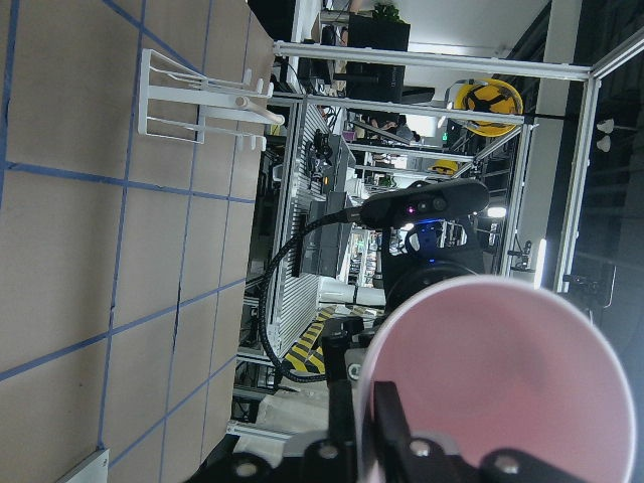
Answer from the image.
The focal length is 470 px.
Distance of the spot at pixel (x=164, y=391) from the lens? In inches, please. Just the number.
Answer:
38.6
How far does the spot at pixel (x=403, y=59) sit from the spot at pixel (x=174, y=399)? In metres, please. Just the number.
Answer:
1.083
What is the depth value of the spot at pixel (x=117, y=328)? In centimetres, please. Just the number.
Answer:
76.5
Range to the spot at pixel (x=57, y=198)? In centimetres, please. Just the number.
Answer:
58.6
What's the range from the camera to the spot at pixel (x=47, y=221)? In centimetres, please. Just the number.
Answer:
57.5
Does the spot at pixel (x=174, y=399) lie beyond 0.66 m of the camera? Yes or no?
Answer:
yes
